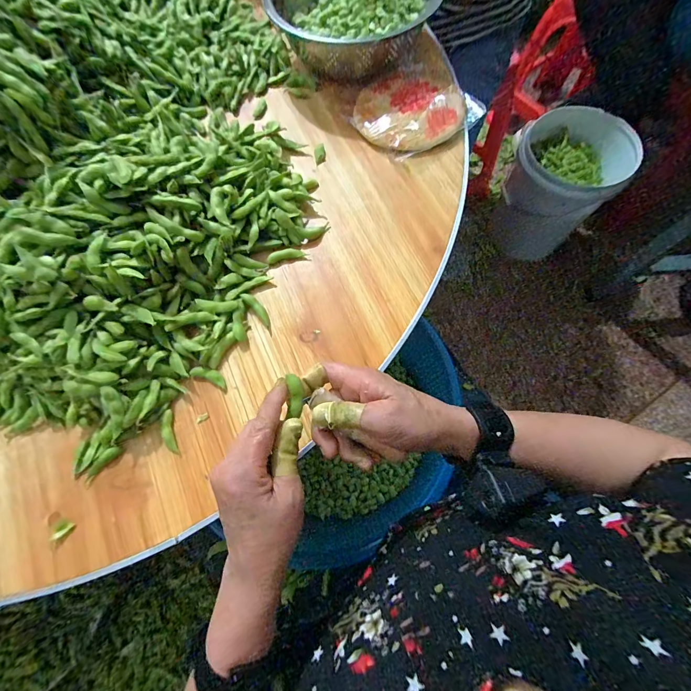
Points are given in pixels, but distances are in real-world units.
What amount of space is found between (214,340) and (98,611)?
30.98 inches

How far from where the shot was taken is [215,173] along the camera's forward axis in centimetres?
38.3

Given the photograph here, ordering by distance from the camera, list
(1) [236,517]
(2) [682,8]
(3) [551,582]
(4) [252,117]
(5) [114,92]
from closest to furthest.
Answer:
(3) [551,582] < (1) [236,517] < (5) [114,92] < (4) [252,117] < (2) [682,8]

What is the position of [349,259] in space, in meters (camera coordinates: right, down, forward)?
(0.005, -0.103, 0.395)

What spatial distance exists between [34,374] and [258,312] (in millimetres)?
233

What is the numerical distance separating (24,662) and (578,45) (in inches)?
89.21

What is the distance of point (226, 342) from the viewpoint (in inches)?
14.19

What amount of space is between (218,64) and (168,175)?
0.861 feet

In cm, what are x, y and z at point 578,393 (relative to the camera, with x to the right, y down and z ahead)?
(75.9, 15.8, 107.7)

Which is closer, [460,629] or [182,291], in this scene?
[460,629]

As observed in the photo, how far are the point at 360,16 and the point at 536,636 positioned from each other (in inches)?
26.60

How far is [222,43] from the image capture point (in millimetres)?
509

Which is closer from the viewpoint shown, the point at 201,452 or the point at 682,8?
the point at 201,452

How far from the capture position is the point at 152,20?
20.14 inches

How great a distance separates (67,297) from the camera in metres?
0.317

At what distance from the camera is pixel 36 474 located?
0.330m

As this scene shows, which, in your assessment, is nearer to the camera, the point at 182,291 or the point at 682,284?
the point at 182,291

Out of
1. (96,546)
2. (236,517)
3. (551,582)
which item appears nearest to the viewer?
(551,582)

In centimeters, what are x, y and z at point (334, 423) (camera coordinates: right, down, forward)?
(-0.8, 6.2, 26.0)

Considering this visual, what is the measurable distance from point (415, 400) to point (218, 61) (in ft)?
1.893

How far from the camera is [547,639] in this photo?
18.8 centimetres

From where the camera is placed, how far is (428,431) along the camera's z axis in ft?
0.843

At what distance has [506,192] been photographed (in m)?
1.091
